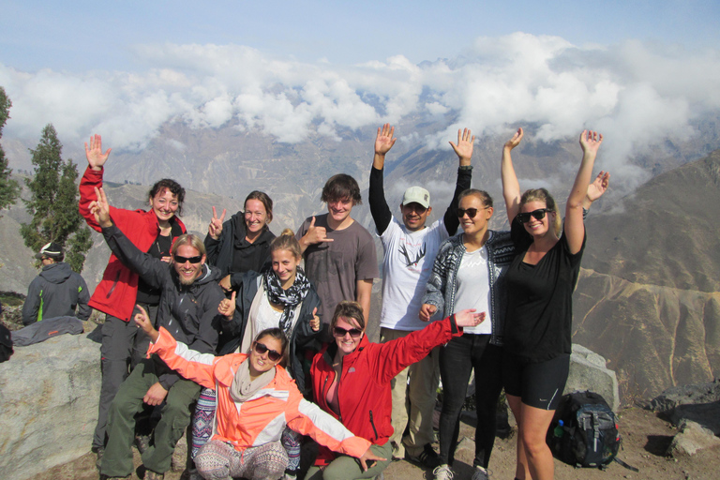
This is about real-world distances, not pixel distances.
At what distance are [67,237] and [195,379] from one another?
45.1 meters

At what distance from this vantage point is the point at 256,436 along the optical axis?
182 inches

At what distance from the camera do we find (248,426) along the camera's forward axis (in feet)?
15.2

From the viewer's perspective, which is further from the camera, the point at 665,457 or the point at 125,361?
the point at 665,457

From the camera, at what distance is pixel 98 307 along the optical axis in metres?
5.50

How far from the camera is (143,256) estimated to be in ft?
17.3

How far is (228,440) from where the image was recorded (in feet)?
15.3

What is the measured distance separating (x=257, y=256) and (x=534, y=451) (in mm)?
4093

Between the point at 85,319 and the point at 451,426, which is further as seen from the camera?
the point at 85,319

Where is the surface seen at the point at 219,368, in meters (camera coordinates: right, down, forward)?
(-1.62, 1.49, 4.83)

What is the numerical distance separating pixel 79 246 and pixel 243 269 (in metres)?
44.2

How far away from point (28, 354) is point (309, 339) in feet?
12.3

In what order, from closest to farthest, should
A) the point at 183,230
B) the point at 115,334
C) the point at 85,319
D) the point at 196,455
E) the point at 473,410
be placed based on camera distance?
the point at 196,455
the point at 115,334
the point at 183,230
the point at 473,410
the point at 85,319

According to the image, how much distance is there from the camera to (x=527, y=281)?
435cm

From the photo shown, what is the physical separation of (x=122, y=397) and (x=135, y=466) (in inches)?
42.4

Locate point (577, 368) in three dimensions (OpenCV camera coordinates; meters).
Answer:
(3.99, 2.37, 7.68)

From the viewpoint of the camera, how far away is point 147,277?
531 cm

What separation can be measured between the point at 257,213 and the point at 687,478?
728cm

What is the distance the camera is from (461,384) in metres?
4.98

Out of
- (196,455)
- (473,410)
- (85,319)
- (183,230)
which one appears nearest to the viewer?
(196,455)

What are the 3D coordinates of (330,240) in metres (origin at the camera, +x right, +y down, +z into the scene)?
(-0.39, 0.01, 5.53)

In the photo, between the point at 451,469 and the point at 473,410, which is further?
the point at 473,410

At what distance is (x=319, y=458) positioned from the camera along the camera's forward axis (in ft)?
15.2
